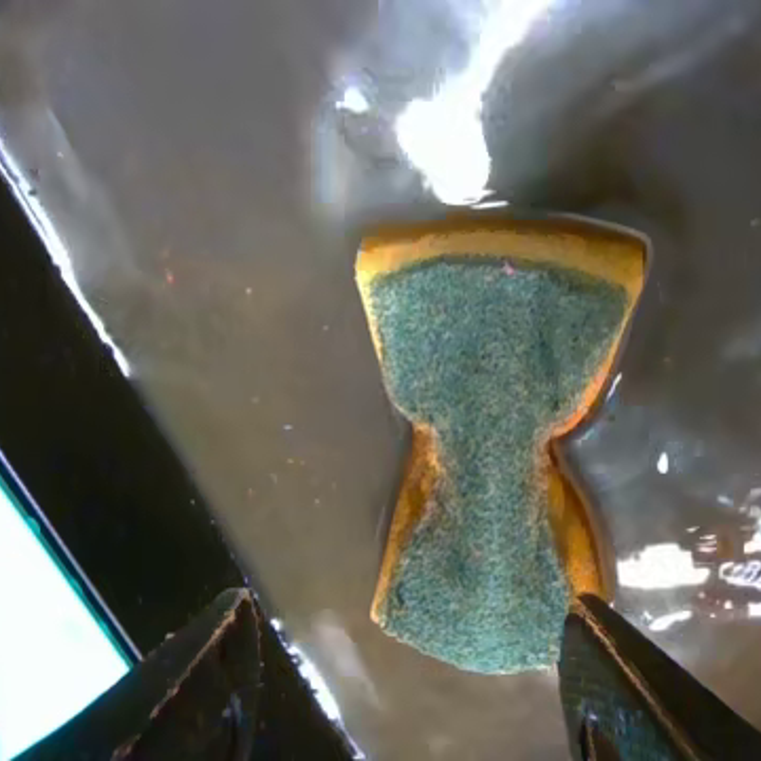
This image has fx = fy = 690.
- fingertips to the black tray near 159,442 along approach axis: 83 millimeters
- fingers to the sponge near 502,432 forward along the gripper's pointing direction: 41 millimeters
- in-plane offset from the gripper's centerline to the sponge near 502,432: 18 millimeters right; 8 millimeters up
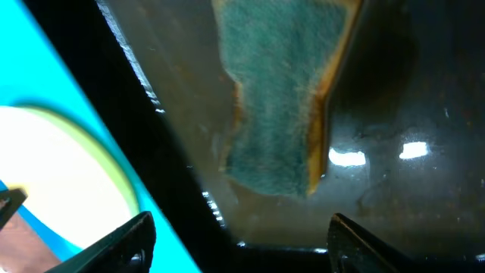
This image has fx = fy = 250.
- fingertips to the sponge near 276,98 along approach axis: 24 millimeters
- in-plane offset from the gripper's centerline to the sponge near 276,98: 15 millimeters right; 44 millimeters up
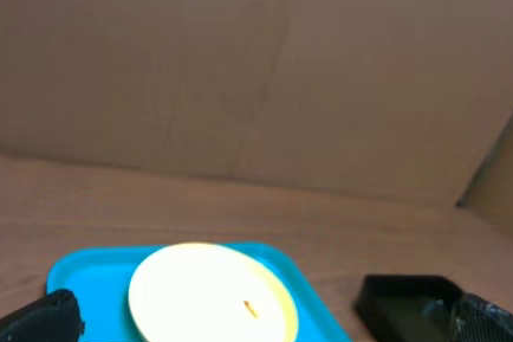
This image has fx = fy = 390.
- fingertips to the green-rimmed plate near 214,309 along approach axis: 246 millimeters
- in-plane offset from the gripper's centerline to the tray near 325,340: 71 millimeters right; 297 millimeters down
